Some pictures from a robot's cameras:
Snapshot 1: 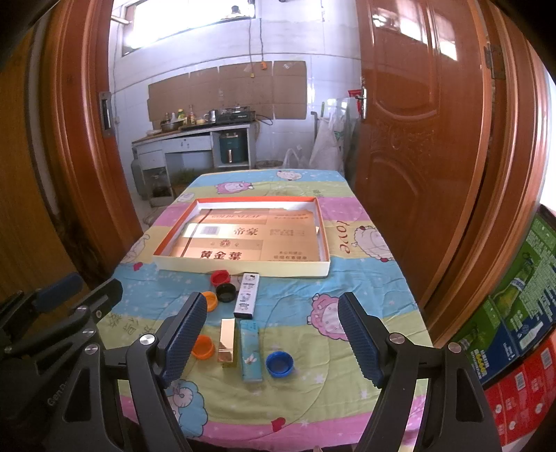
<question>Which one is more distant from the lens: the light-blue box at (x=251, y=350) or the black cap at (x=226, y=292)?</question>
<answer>The black cap.</answer>
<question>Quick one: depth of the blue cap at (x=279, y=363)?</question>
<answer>0.21 m.</answer>
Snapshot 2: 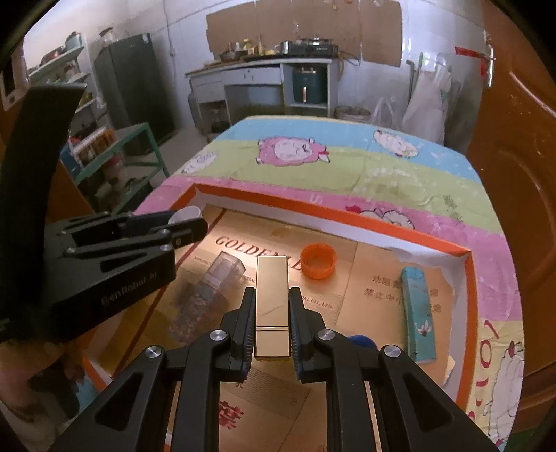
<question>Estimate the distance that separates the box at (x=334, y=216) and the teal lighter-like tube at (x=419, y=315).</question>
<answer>0.11 m.</answer>
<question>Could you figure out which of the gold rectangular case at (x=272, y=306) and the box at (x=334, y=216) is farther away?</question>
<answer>The box.</answer>
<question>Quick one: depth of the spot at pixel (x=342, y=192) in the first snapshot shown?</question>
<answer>0.60 m.</answer>
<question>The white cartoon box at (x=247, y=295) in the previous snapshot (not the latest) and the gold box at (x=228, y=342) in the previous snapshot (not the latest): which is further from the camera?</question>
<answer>The white cartoon box.</answer>
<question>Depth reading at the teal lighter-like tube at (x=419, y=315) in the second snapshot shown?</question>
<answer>0.12 m.</answer>
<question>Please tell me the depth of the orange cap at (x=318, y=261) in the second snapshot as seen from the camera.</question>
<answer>0.18 m.</answer>
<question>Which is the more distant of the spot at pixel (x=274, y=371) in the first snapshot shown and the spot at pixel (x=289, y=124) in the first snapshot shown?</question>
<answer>The spot at pixel (x=289, y=124) in the first snapshot shown.</answer>
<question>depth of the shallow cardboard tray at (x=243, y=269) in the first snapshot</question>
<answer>0.33 m.</answer>
